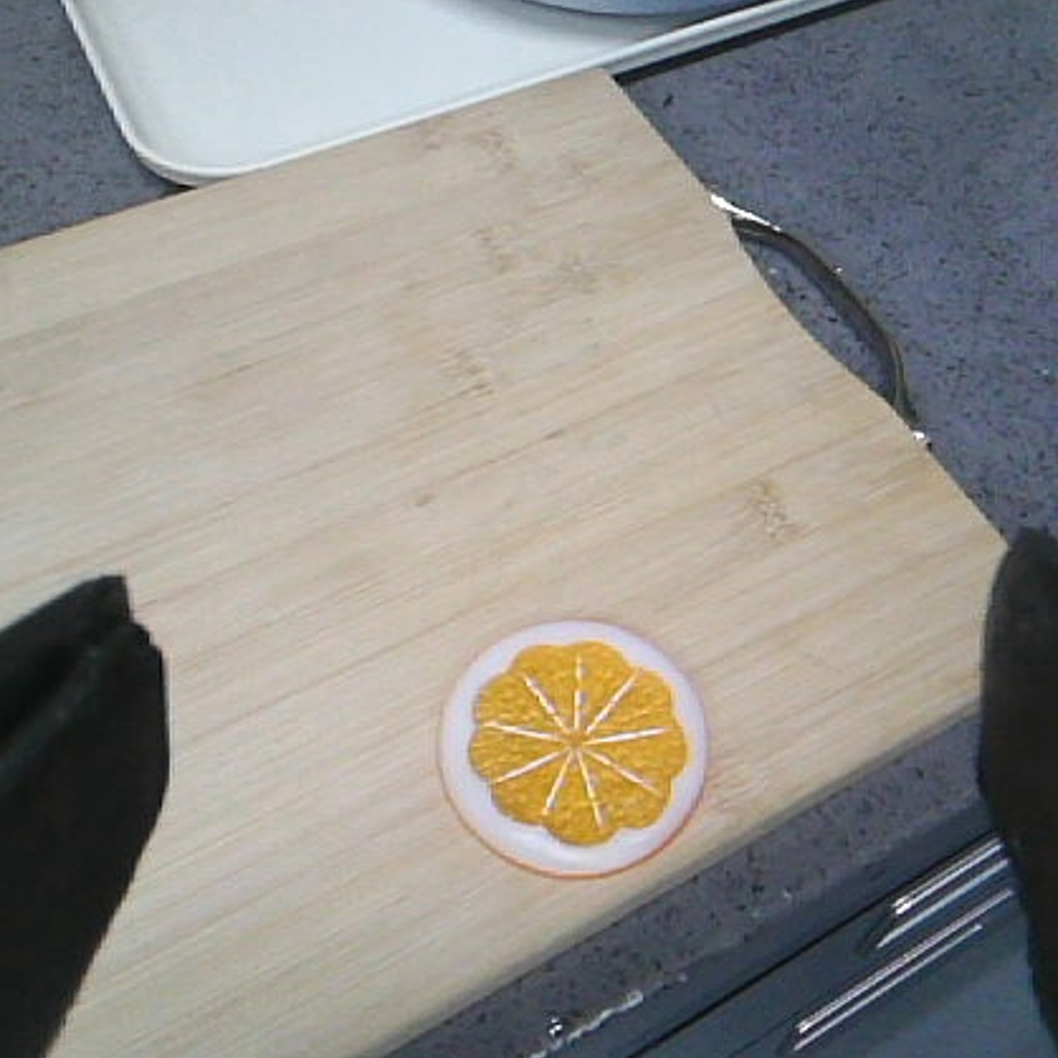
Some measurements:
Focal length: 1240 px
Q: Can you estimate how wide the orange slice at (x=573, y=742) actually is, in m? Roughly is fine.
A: Approx. 0.06 meters.
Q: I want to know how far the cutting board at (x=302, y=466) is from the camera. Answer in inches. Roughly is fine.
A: Approx. 12 inches.
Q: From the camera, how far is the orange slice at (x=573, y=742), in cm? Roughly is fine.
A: Approx. 27 centimeters.
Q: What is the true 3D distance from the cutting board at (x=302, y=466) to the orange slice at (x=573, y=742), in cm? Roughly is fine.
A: Approx. 10 centimeters.
